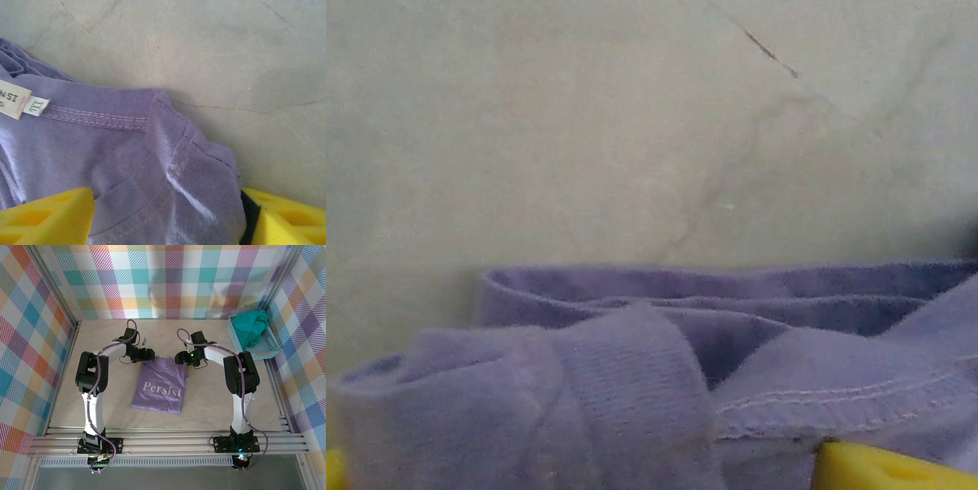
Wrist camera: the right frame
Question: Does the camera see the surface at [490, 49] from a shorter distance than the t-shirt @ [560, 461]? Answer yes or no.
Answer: No

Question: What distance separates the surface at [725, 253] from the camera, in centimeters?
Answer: 12.7 centimeters

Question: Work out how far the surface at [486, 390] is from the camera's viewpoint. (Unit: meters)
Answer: 0.064 meters

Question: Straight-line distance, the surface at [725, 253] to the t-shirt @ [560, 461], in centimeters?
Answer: 7.1 centimeters

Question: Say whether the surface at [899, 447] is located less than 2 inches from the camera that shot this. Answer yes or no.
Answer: No

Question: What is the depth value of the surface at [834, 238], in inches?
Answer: 5.7 inches

